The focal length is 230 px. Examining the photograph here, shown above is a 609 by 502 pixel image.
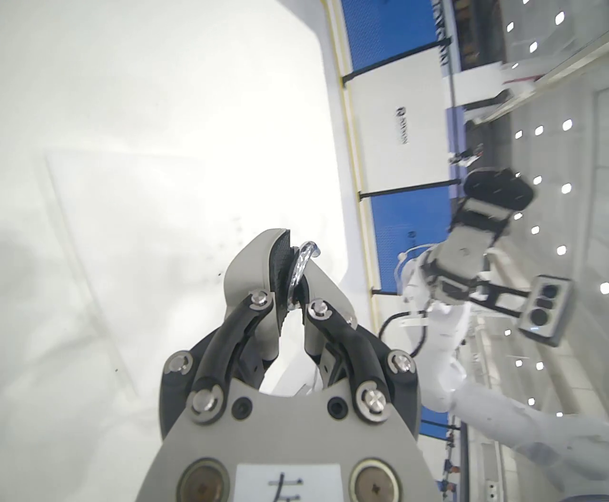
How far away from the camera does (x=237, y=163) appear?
282 mm

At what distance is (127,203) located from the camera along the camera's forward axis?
0.580ft

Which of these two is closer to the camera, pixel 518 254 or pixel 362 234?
pixel 362 234

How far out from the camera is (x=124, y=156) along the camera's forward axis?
0.174 meters

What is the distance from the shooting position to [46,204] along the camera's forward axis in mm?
135

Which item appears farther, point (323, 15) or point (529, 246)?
point (529, 246)

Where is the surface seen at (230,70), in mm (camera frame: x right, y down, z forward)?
(-82, -221, 269)

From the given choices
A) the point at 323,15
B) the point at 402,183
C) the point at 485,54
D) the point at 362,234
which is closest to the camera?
the point at 323,15

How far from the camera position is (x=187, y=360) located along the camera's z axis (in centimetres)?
7.2

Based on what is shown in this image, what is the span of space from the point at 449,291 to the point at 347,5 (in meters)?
3.436

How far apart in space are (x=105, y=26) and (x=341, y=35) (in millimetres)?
3323

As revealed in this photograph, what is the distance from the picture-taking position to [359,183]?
3133mm

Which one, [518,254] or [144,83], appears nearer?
[144,83]

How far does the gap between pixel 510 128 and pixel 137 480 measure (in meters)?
6.964

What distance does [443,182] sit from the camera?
2633mm

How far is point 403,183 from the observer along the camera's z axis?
2856 millimetres

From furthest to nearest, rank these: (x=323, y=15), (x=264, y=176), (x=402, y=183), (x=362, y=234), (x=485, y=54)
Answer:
1. (x=485, y=54)
2. (x=362, y=234)
3. (x=402, y=183)
4. (x=323, y=15)
5. (x=264, y=176)

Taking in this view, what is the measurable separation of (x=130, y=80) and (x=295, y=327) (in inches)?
15.67

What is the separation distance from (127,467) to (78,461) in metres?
0.044

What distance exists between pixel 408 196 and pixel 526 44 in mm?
4729

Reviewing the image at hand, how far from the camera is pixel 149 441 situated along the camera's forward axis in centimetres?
19.3

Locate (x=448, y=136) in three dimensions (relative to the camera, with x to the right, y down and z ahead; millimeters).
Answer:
(1680, -1277, 2439)

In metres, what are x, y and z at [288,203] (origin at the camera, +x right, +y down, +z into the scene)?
(-0.014, -0.081, 0.387)
